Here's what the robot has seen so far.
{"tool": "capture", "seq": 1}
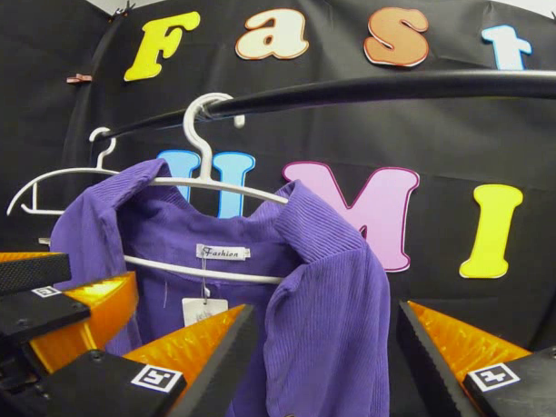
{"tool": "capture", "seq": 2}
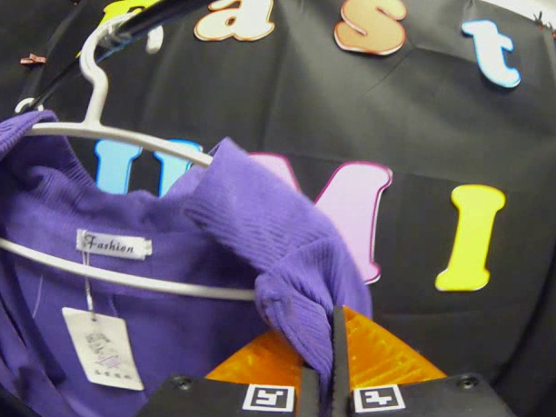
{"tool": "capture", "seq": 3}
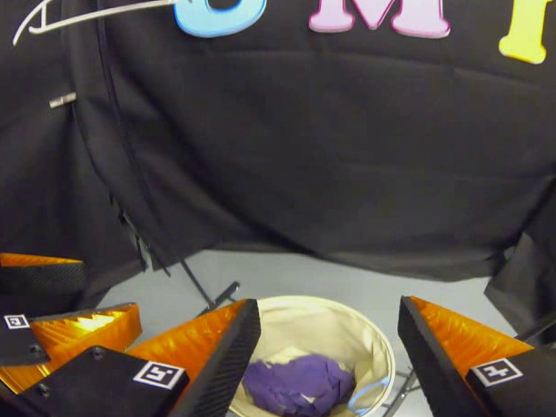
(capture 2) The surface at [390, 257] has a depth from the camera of 59.3 centimeters.
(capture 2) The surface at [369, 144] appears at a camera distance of 59.9 centimeters.
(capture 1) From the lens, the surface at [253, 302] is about 29.2 centimeters away.
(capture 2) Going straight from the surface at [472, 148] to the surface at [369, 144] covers 26.8 centimeters.
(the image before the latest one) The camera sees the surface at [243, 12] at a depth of 62.7 centimeters.
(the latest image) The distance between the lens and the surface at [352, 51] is 56.0 centimeters.
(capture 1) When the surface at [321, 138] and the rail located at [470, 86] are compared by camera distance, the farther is the surface at [321, 138].
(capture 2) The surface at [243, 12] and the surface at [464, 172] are 75.9 centimeters apart.
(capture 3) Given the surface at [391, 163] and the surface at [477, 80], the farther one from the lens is the surface at [391, 163].
